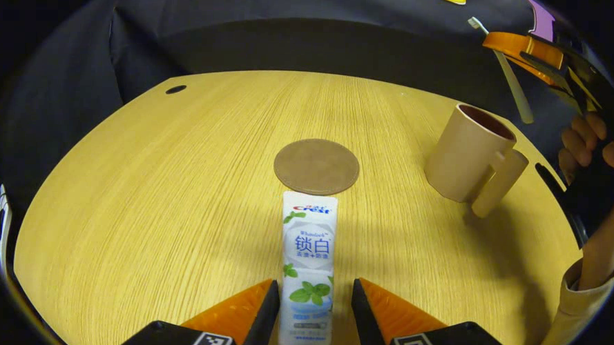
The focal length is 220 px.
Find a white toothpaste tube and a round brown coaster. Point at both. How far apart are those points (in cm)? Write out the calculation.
White toothpaste tube: at (297, 330), depth ≈ 11.1 cm
Round brown coaster: at (315, 165), depth ≈ 24.0 cm
Gap in the image plane ≈ 13.2 cm
Depth gap = 24.0 - 11.1 = 12.9 cm
Straight-line distance = √(gap in the image plane² + depth gap²) = √(13.2² + 12.9²) = 18.5 cm
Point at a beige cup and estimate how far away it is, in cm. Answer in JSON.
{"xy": [475, 166], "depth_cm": 18.0}
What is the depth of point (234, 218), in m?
0.186
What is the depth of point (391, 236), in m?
0.187
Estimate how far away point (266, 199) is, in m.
0.204
